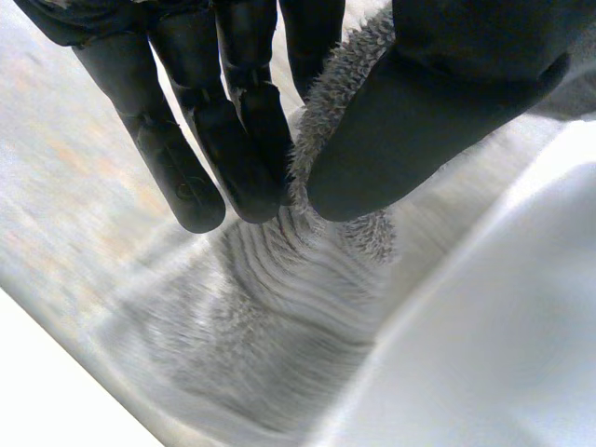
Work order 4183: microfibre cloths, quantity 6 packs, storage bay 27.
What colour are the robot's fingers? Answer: Black
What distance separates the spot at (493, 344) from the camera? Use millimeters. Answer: 581
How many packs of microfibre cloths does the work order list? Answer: The work order lists 6 packs of microfibre cloths.
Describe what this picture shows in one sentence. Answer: A black robotic hand is holding a fuzzy grey cloth against a pale surface, with a blurry white object at the lower right.
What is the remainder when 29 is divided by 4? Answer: The remainder is 1, because 4 times 7 is 28.
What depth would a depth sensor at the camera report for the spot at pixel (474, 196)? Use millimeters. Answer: 614
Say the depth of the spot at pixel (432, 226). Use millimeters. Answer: 610
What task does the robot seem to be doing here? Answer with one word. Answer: Wiping
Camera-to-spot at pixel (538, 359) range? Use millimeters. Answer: 503
